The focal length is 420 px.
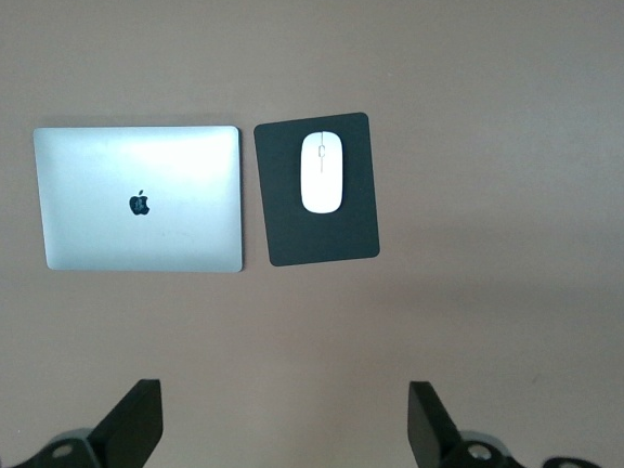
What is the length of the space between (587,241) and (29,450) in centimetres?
95.0

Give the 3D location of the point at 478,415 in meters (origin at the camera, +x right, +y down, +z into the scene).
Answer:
(0.262, 0.286, 0.651)

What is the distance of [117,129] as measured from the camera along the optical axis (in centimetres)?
60.7

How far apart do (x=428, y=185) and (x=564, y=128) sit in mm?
204

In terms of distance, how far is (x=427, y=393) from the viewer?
0.450 feet

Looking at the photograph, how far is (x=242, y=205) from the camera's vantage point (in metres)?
0.622

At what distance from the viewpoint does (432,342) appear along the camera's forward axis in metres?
0.638

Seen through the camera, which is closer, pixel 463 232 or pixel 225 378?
pixel 463 232

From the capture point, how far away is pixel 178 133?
1.974ft

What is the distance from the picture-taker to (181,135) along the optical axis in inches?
23.69

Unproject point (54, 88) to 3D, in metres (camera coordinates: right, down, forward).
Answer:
(-0.374, -0.212, 0.610)

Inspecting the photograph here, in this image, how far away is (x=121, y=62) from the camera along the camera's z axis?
601mm

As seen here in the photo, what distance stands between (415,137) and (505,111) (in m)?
0.129

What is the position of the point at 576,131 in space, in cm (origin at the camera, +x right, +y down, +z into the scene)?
(37.1, -14.3, 58.8)

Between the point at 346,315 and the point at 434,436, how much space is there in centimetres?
52.6

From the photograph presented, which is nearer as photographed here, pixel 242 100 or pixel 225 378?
pixel 242 100

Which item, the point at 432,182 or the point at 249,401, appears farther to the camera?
the point at 249,401

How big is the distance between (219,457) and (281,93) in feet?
1.914

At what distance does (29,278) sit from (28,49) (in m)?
0.341

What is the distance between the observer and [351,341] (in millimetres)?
643

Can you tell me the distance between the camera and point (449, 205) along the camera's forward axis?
0.609 meters
